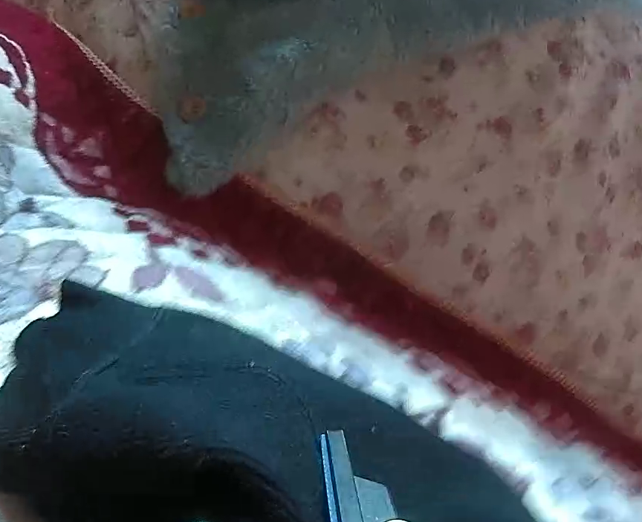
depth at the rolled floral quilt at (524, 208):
48 centimetres
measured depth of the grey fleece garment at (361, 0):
43 centimetres
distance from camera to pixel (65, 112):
39 centimetres
